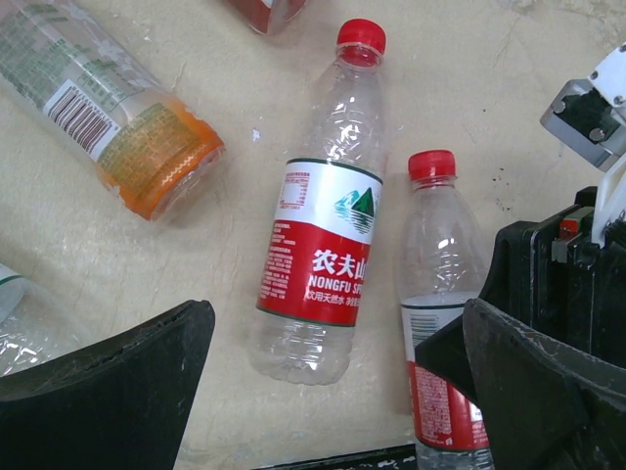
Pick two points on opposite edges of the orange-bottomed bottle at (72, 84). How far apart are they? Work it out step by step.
Real size ≈ 5.5 cm
Edge pixels: (40, 120), (114, 38)
Apparent size = √((114 − 40)² + (120 − 38)²) = 110 px
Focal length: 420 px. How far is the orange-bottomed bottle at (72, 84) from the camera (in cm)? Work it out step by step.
Depth = focal length × real size ÷ apparent size = 420 × 5.5 ÷ 110 = 21.0 cm
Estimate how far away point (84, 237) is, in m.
0.26
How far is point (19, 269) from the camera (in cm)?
24.6
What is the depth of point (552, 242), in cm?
18.2
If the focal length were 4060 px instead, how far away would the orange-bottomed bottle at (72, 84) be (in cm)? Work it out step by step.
Depth = focal length × real size ÷ apparent size = 4060 × 5.5 ÷ 110 = 203.0 cm
